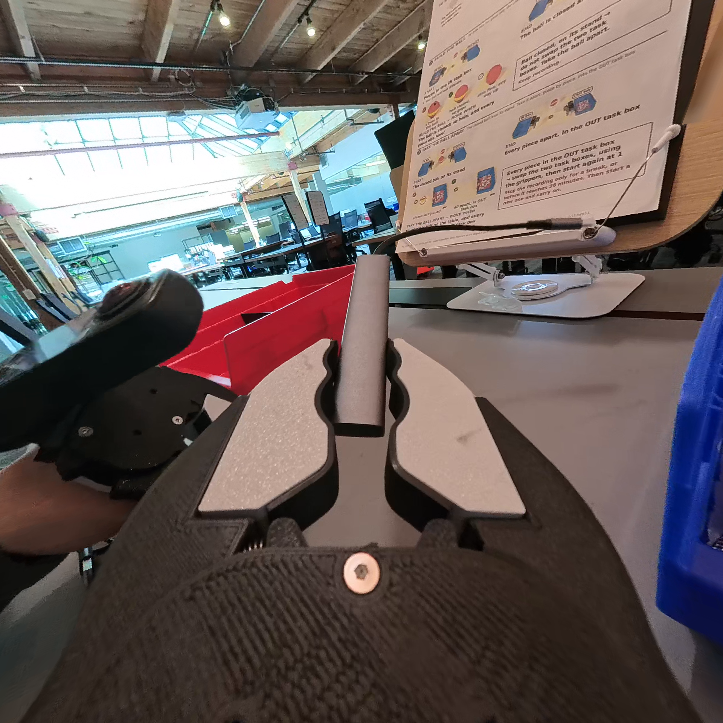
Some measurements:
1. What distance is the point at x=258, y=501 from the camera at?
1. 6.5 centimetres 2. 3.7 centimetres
1. 6.5 centimetres
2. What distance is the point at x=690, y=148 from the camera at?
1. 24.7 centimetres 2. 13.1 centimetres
1. 24.7 centimetres
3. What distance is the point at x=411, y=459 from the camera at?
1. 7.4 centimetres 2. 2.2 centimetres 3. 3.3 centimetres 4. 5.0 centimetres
1. 7.4 centimetres
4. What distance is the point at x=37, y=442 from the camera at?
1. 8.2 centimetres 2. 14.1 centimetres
2. 14.1 centimetres
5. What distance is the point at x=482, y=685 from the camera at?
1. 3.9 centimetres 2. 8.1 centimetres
1. 3.9 centimetres
